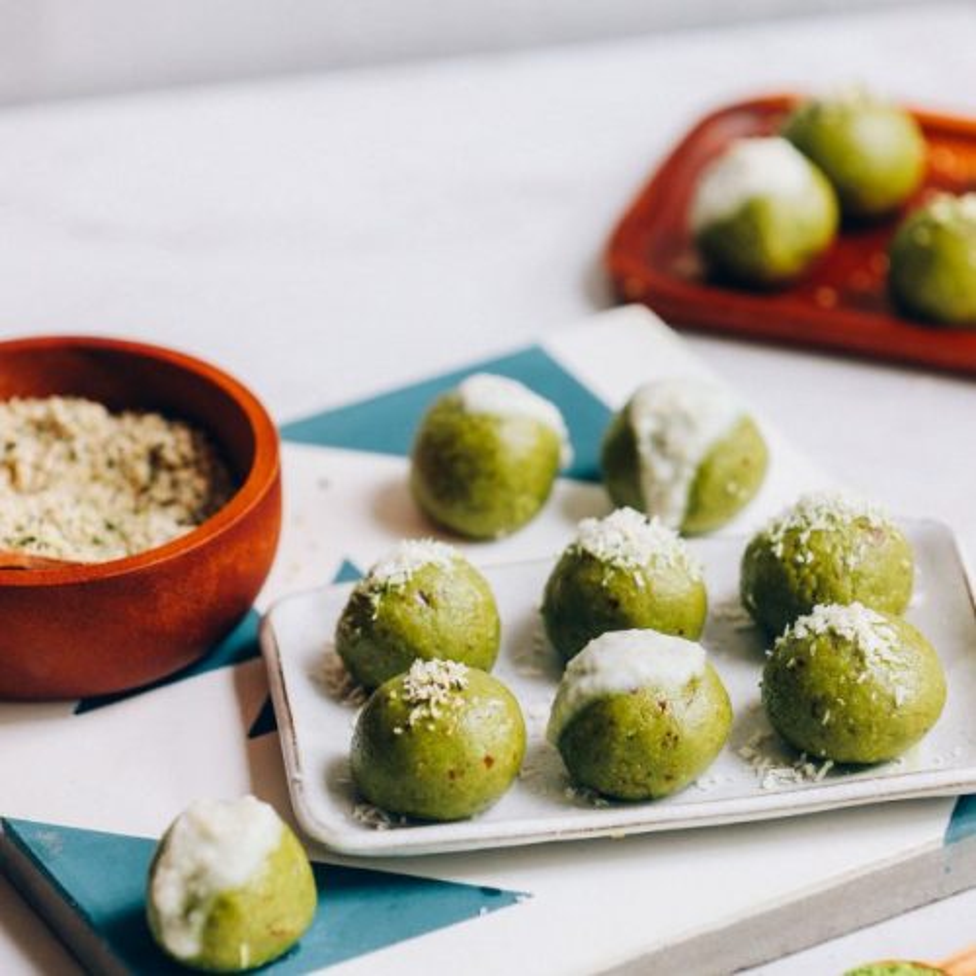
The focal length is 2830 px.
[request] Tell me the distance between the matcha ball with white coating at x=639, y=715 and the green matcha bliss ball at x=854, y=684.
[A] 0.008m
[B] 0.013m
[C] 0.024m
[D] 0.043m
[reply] D
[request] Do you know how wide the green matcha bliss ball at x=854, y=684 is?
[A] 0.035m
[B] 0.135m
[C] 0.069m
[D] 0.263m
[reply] A
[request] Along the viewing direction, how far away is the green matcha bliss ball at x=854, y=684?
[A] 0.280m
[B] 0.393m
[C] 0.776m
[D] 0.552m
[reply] D
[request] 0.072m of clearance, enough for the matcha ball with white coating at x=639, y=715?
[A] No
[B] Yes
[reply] B
